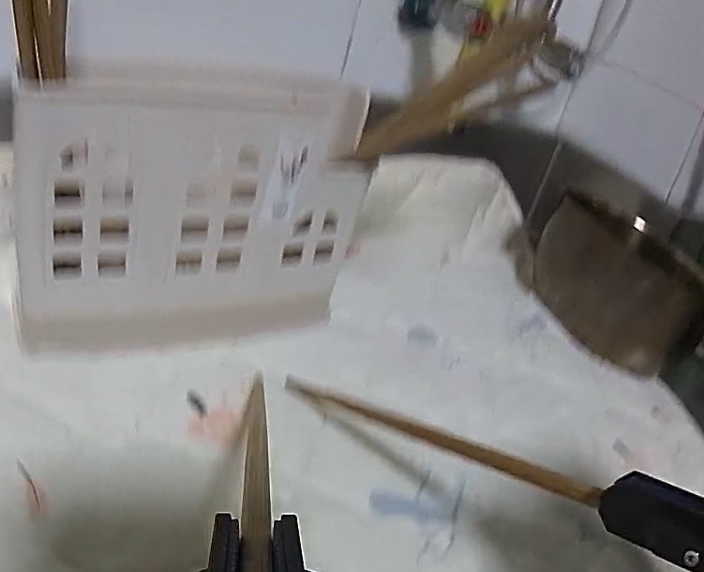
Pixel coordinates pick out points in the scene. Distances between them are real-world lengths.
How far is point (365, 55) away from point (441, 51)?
Approx. 3.4 in
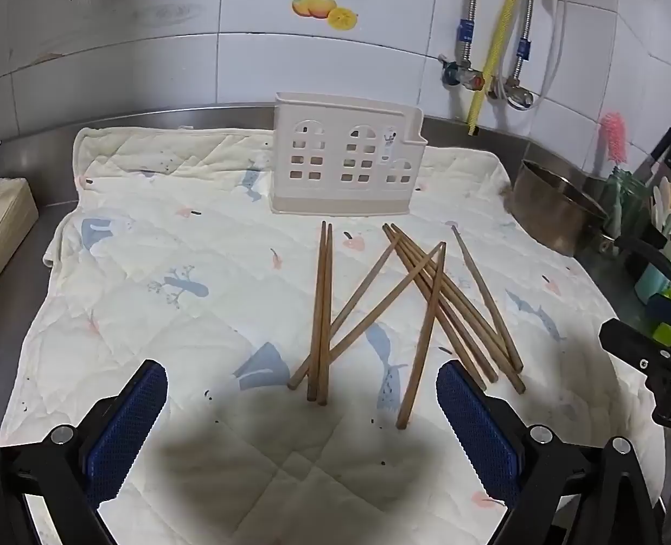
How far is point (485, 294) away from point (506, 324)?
Approx. 1.7 in
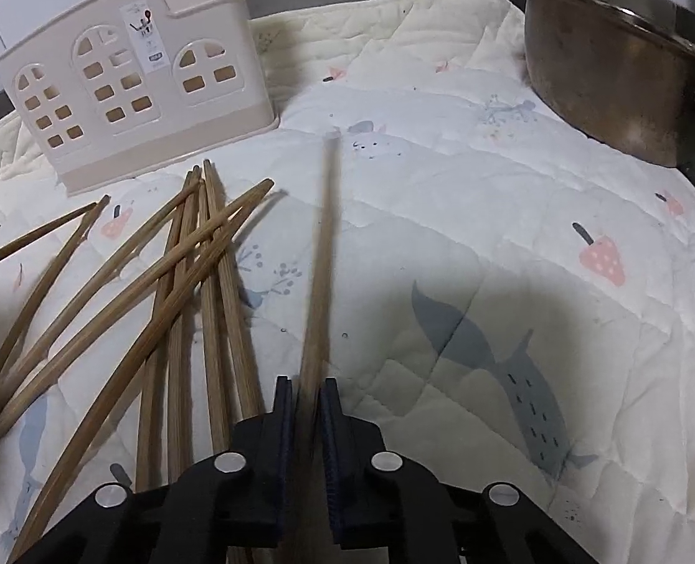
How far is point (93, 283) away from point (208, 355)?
Approx. 3.8 in
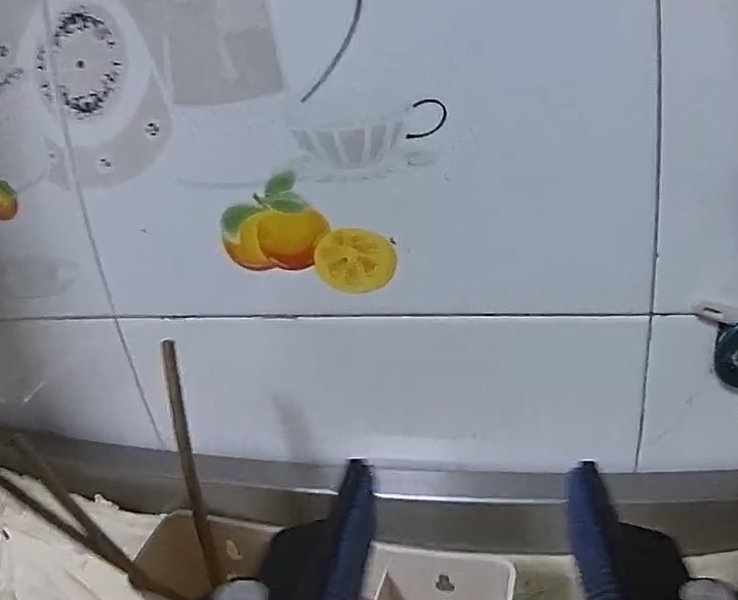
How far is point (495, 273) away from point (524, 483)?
Approx. 5.4 in
